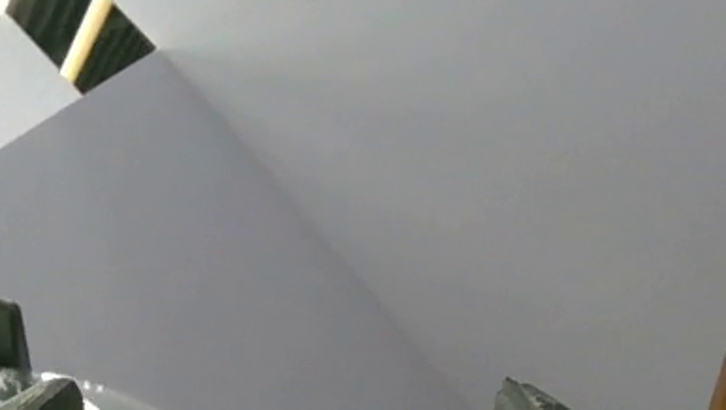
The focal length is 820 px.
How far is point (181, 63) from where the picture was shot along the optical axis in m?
1.11

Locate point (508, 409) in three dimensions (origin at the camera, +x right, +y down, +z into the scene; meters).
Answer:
(0.024, 0.034, 0.135)

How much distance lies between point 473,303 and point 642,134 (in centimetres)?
33.7

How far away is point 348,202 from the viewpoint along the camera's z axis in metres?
1.05

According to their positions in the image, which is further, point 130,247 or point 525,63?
point 130,247

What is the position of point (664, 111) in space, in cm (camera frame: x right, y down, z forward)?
(25.5, -7.7, 71.9)

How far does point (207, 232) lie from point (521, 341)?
41.3 cm

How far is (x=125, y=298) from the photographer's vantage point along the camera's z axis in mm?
948

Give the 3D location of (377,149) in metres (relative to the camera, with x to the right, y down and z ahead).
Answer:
(0.014, -0.062, 0.965)

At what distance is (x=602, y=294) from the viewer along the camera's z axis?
86.8 centimetres

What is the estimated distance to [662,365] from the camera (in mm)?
867

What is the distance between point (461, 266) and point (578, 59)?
320 mm

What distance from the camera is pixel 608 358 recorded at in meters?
0.91

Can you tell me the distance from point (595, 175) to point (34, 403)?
2.398ft

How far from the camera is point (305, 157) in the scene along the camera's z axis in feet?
3.45

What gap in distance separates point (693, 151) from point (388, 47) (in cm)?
31.9

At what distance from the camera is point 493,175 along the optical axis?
34.48 inches

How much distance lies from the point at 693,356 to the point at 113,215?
67.1 cm

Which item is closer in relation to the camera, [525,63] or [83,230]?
[525,63]

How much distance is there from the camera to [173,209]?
1.02 meters
